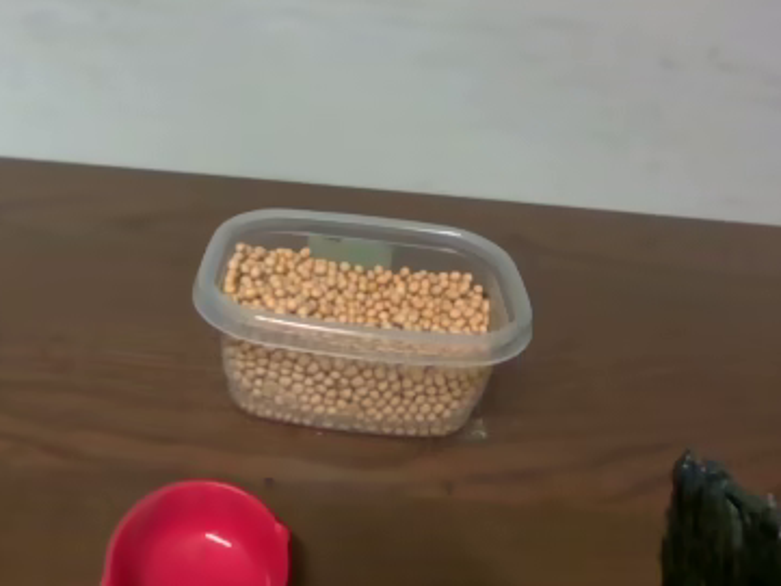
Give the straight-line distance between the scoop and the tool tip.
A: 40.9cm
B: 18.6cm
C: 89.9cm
B
